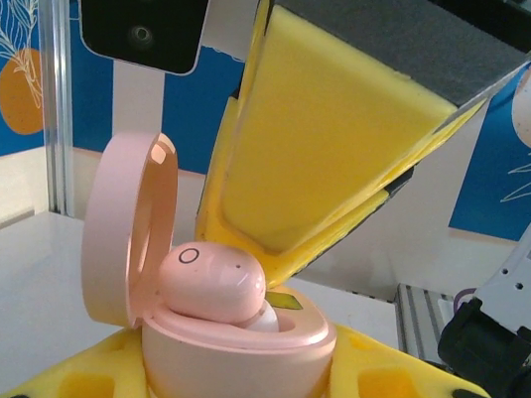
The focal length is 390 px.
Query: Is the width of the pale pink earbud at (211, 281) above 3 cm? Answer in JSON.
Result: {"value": false}
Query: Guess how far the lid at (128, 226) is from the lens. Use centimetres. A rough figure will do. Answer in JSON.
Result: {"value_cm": 7}
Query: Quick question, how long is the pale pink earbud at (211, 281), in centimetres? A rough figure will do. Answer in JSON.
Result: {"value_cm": 2}
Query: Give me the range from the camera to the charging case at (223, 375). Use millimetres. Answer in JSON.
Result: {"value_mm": 69}
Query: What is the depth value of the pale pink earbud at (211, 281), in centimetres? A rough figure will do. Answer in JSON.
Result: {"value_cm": 8}
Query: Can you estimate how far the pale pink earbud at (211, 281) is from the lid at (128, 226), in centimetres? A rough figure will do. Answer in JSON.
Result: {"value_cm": 2}
